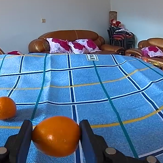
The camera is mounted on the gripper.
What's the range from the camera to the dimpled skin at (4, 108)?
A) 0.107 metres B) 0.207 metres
B)
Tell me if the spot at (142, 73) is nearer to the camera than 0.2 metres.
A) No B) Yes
A)
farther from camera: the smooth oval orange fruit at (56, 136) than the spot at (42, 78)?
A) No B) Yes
A)
